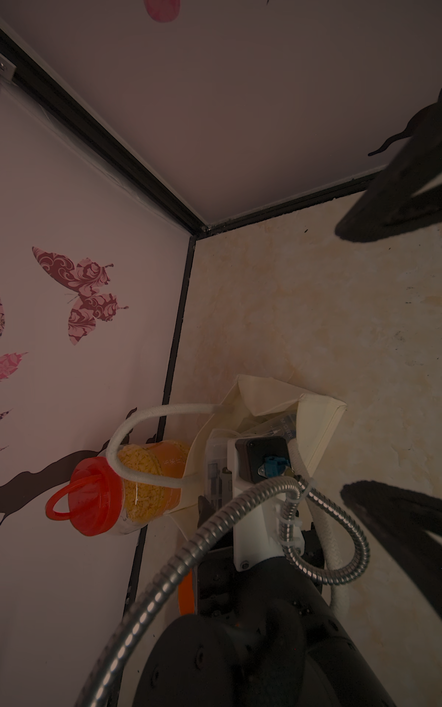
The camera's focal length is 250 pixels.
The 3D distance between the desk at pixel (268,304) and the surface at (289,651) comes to 44.7 cm.
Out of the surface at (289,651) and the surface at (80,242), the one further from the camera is the surface at (80,242).
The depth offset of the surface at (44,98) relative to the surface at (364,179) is -6.6 cm.
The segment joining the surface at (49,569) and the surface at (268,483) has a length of 54.5 cm.
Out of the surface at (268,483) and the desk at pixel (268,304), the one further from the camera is the desk at pixel (268,304).
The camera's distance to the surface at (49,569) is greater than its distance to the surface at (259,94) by 9.5 cm.
